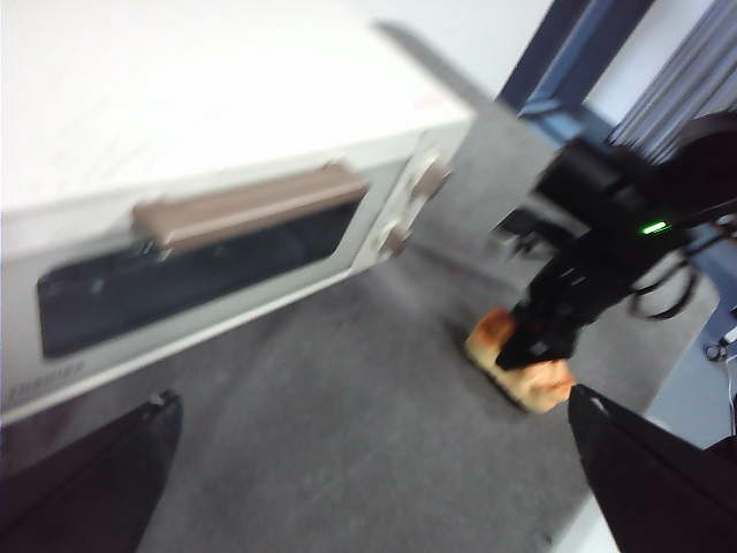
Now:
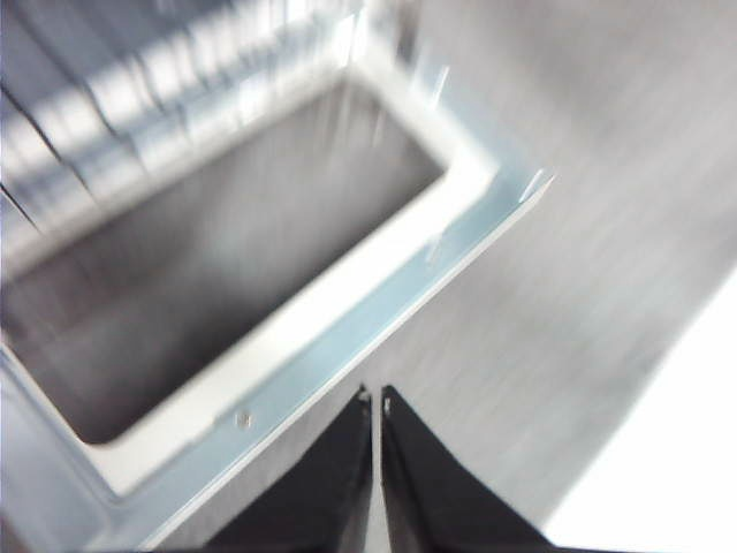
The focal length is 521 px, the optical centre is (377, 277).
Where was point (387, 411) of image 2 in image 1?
on the gripper
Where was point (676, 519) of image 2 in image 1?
out of view
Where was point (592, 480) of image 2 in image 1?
out of view
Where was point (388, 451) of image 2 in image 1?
on the gripper
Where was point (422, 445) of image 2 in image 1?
on the gripper
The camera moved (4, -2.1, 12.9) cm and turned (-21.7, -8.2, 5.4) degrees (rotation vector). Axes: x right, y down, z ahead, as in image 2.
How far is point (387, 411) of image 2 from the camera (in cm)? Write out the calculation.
In image 1: it moves with the camera, so can't triangulate
Estimated depth ≈ 10.5 cm
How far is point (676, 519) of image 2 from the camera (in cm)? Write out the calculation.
In image 1: out of view, so can't triangulate
Estimated depth ≈ 29.0 cm
